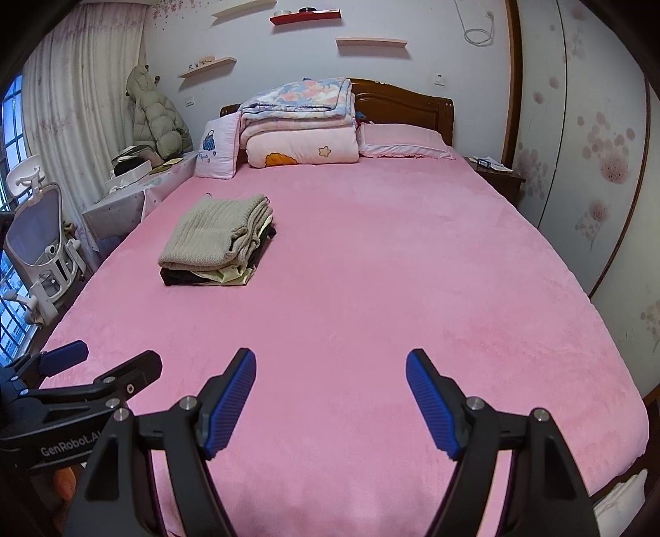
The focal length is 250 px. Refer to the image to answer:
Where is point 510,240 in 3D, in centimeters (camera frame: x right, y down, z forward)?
(58.6, -14.2, 66.5)

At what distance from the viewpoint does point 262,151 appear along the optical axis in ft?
3.928

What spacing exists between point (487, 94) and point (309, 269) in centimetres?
206.6

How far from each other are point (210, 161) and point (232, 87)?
2.984 feet

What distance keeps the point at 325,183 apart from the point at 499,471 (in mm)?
1085

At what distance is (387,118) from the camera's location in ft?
4.833

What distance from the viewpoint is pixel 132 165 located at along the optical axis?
112.1 centimetres

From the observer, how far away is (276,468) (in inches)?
10.27

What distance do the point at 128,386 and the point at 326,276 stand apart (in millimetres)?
489

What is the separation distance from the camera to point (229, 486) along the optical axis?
9.16 inches

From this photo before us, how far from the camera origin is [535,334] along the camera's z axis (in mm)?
395

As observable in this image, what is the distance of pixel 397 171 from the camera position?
1147 mm

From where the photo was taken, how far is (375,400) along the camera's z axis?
1.112ft

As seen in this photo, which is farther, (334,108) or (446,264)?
(334,108)

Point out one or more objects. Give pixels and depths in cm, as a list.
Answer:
- nightstand (495, 174): 135.0 cm

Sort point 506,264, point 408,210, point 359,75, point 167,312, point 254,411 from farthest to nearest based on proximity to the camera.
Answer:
point 359,75, point 408,210, point 506,264, point 167,312, point 254,411

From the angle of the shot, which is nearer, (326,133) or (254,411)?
(254,411)

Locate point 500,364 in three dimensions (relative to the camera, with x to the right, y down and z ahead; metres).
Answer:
(0.300, 0.141, 0.360)
